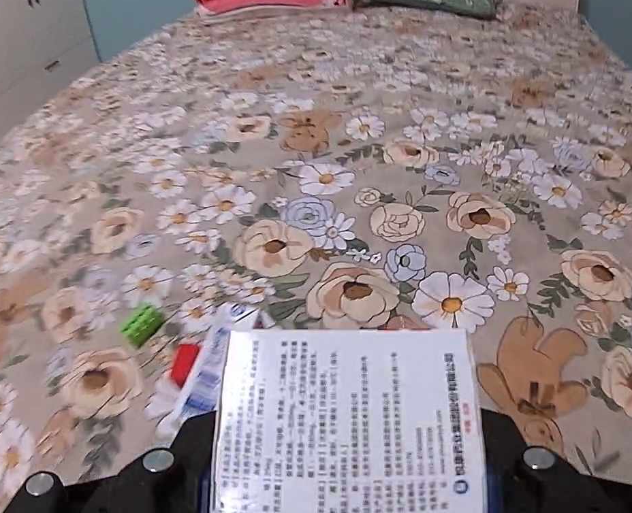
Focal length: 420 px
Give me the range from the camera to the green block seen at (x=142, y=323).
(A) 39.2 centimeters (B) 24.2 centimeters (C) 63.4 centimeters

(A)

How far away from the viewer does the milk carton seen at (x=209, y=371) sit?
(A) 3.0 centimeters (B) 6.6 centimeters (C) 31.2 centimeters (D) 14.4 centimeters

(C)

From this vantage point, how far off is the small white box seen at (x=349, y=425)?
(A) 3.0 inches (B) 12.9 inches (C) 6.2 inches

(A)

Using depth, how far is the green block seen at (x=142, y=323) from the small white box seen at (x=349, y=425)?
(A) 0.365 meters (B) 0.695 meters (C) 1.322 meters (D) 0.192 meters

(A)

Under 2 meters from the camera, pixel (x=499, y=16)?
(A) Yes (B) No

(A)

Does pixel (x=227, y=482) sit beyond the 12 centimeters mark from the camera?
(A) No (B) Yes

(A)

